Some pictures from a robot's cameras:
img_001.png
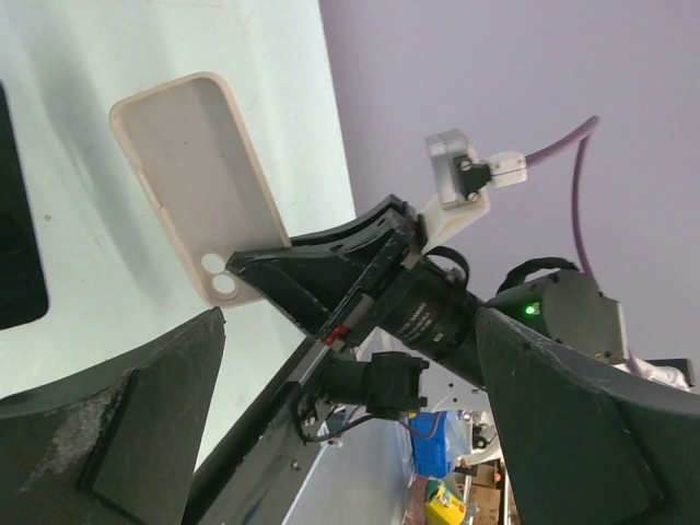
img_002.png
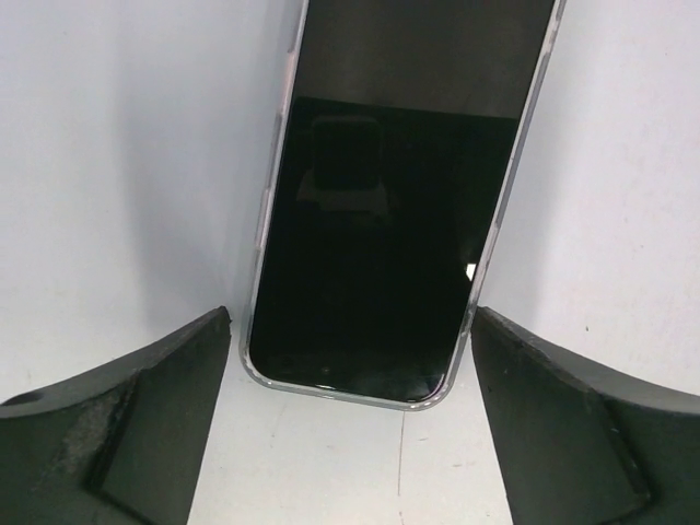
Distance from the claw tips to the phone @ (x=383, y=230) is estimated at three centimetres.
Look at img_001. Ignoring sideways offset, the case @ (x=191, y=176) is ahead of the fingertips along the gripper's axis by fourteen centimetres.
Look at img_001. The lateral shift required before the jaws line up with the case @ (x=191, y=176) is ten centimetres left.
